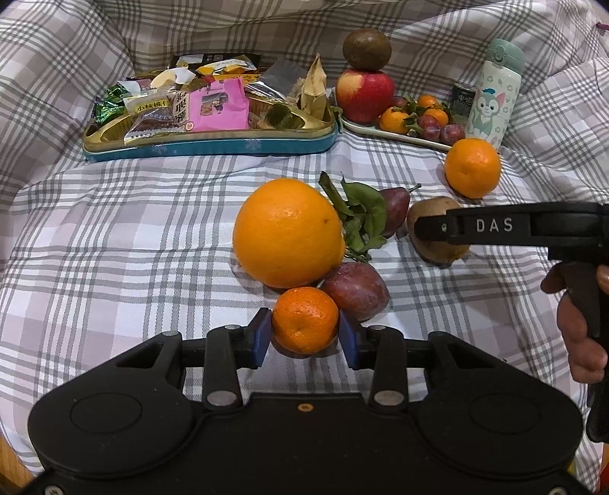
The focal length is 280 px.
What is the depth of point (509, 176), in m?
0.344
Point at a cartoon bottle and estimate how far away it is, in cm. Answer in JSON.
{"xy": [498, 88], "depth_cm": 28.3}
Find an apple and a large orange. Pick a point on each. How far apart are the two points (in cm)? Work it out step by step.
Apple: pixel (364, 95), depth ~ 30.1 cm
Large orange: pixel (288, 241), depth ~ 15.5 cm
Offset in the image plane ~ 19.7 cm
Depth offset = 30.1 - 15.5 = 14.6 cm
Distance = sqrt(offset in the image plane**2 + depth offset**2) = sqrt(19.7**2 + 14.6**2) = 24.5 cm
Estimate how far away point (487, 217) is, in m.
0.123
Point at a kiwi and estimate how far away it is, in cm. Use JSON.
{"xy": [366, 48], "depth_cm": 26.6}
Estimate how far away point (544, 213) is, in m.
0.091
